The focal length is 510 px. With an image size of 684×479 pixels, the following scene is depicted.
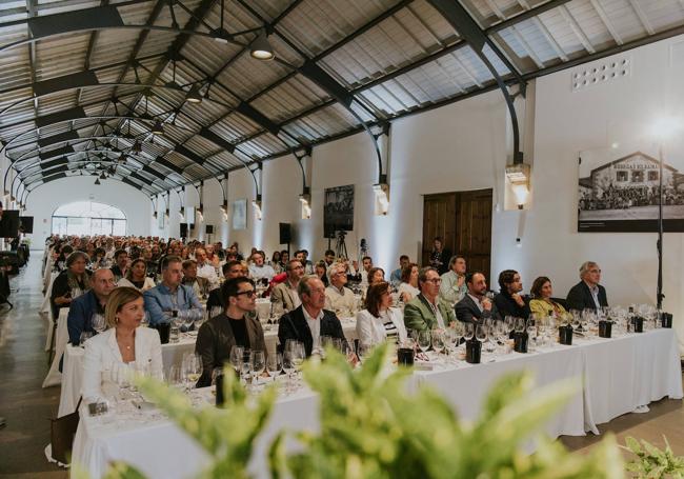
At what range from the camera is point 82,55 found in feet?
38.4

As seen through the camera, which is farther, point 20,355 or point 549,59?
point 549,59

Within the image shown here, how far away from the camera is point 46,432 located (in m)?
4.23

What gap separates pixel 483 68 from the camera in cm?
928

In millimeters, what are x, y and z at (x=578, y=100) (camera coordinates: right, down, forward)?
(3731, -2194, 8047)

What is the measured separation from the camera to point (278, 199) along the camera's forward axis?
18.3 meters

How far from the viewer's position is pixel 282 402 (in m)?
2.71

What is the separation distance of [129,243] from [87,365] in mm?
17132

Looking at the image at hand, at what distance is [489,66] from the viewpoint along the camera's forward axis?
26.9 ft

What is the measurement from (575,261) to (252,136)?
41.1ft

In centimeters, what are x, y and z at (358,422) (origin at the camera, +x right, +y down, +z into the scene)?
(2, 17, 49)

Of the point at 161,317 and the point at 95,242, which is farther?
the point at 95,242

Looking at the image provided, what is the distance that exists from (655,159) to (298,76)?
327 inches

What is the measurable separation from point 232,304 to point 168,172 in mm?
28119

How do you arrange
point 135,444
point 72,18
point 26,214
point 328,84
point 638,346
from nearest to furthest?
point 135,444
point 638,346
point 72,18
point 328,84
point 26,214

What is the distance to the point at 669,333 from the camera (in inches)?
213

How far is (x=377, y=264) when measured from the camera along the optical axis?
12906 millimetres

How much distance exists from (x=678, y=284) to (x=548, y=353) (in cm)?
391

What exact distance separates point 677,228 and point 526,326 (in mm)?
3620

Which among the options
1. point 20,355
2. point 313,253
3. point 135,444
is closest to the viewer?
point 135,444

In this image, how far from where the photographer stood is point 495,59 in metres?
8.95

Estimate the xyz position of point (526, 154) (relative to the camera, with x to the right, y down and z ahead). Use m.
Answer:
(3.23, -1.49, 8.92)

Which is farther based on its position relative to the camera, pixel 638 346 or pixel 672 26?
pixel 672 26
